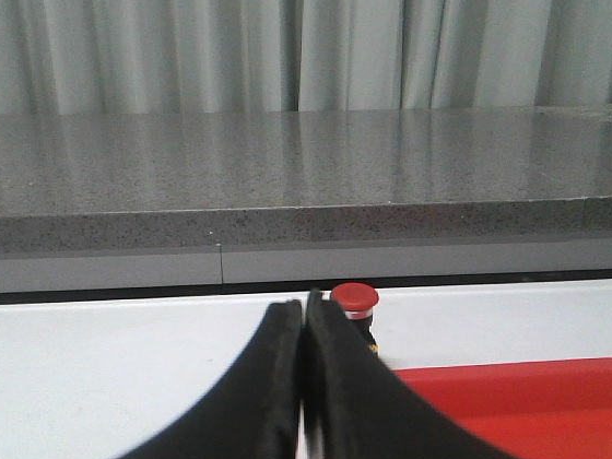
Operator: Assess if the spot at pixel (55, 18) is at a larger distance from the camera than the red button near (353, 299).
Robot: yes
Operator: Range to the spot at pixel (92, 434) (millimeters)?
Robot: roughly 388 millimeters
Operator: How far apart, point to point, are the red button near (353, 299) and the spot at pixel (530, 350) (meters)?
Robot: roughly 0.181 meters
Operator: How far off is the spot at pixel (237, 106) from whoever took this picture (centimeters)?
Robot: roughly 110.4 centimeters
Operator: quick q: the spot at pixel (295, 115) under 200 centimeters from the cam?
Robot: yes
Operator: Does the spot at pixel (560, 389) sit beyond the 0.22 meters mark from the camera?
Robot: yes
